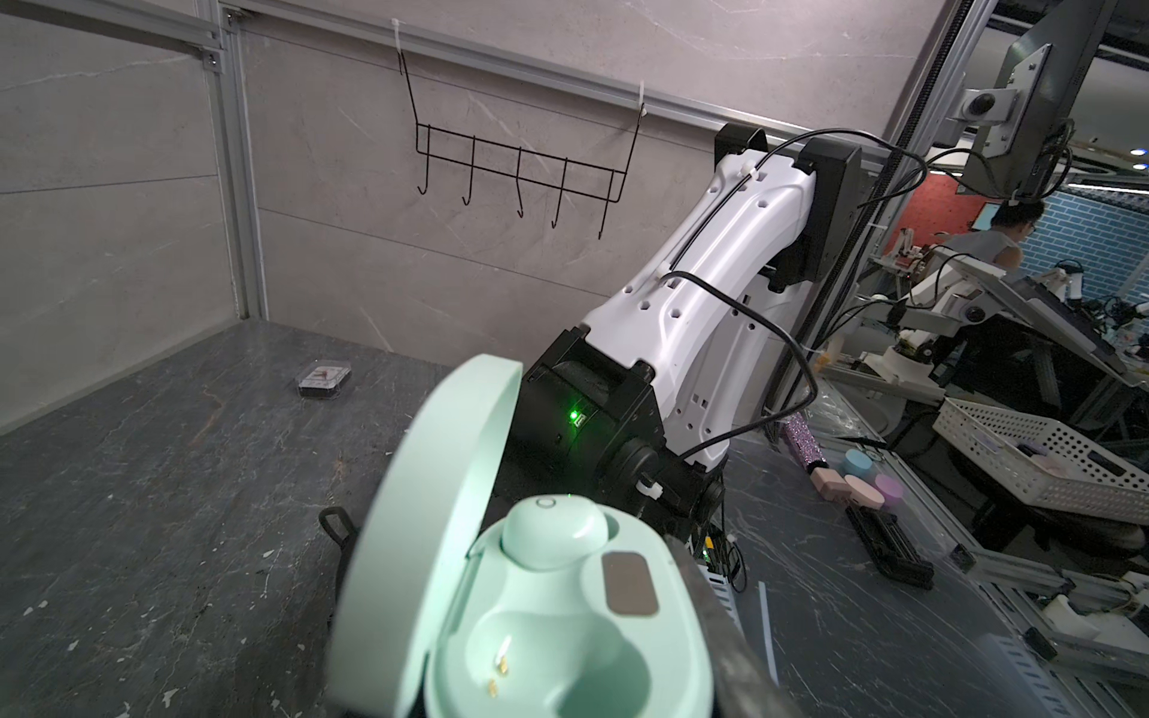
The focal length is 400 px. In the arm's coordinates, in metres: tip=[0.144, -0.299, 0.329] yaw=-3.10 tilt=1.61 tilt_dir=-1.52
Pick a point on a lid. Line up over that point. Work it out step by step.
Lid: at (377, 602)
Spot straight below the gripper: (570, 572)
Error right in the picture: about -0.030 m
Error up in the picture: about -0.031 m
Picture right, in the arm's axes = (cos(yaw), sin(yaw)) = (cos(-3.10), sin(-3.10)) = (-0.999, -0.042)
Picture up, in the arm's axes = (-sin(yaw), cos(yaw)) = (0.042, -0.999)
Move = error right * picture right + error up * picture up = -0.030 * (-0.999, -0.042) + (-0.031) * (0.042, -0.999) = (0.029, 0.032) m
Goal = tip + move = (0.144, -0.299) + (0.029, 0.032) = (0.173, -0.267) m
Distance to move = sqrt(0.029^2 + 0.032^2) = 0.043 m
Lined up already (within 0.02 m)? 0.043 >= 0.02, so no
